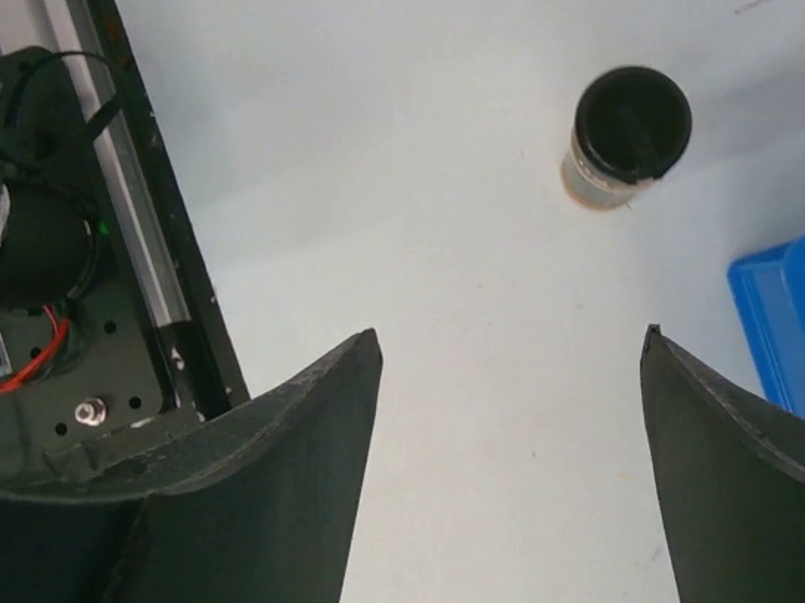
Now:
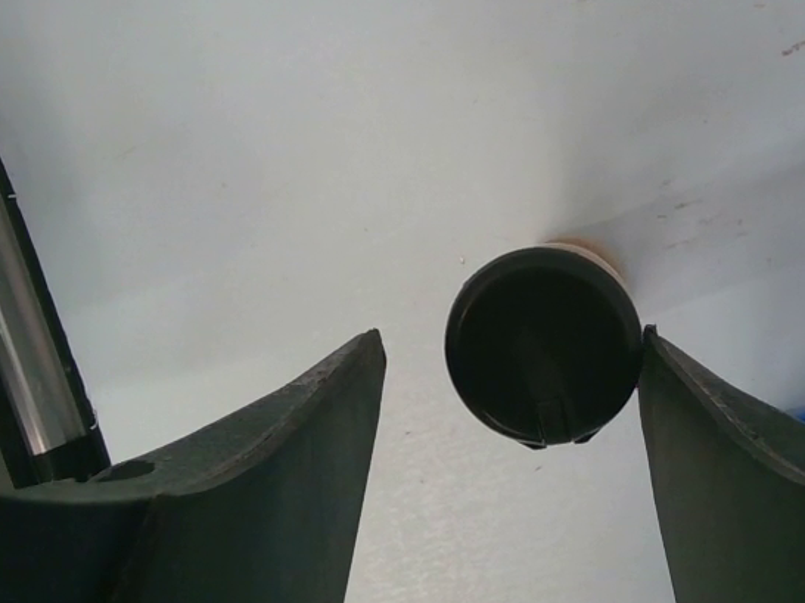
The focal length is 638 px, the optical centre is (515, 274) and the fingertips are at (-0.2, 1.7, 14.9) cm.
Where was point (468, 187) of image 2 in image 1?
[524, 103]
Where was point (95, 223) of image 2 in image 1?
[224, 134]
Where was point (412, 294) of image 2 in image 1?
[483, 181]
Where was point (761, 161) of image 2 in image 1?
[724, 82]
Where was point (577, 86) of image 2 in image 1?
[600, 33]
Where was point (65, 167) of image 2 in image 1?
[200, 91]
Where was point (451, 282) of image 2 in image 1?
[513, 171]
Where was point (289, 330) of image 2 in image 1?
[386, 213]
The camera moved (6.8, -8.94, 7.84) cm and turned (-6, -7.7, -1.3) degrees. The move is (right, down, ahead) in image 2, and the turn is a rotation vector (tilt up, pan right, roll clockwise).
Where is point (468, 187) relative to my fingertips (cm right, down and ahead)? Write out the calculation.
Same point in image 1: (524, 103)
Lens distortion: small
With the camera's turn undone = (524, 103) rotated by (6, 7.7, 1.3) degrees = (617, 28)
Parallax in y = 28 - 187 = -159 px
Pixels from centre = 28 - 274 = -246 px
Depth = (focal length · move down - pixels from centre · move ahead) / parallax = (638 · (-8.94) - (-246) · 7.84) / (-159) = (-5703.72 - (-1928.64)) / (-159) = -3775.08 / (-159) = 23.7 cm
Right of the camera = (x - centre x) · depth / focal length = (468 - 515) · 23.7 / 638 = -1.7 cm
Down from the camera = (y - centre y) · depth / focal length = (187 - 274) · 23.7 / 638 = -3.2 cm
Offset = (right, down, depth) - fingertips = (-1.7, -3.2, 23.7) - (-0.2, 1.7, 14.9) = (-1.5, -4.9, 8.8) cm
Would the fingertips close on that exact spot? no
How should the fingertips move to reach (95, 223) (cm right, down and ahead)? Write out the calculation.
Same point in image 1: (224, 134)
Lens distortion: small
With the camera's turn undone = (224, 134) rotated by (6, 7.7, 1.3) degrees = (319, 65)
Parallax in x = 319 - 95 = 224 px
Pixels from centre = 319 - 515 = -196 px
Depth = (focal length · move right - pixels from centre · move ahead) / parallax = (638 · 6.8 - (-196) · 7.84) / 224 = (4338.4 - (-1536.64)) / 224 = 5875.04 / 224 = 26.2 cm
Right of the camera ≈ -17.5 cm
Down from the camera ≈ -2.1 cm
Offset = (right, down, depth) - fingertips = (-17.5, -2.1, 26.2) - (-0.2, 1.7, 14.9) = (-17.3, -3.8, 11.3) cm
Would the fingertips close on that exact spot? no
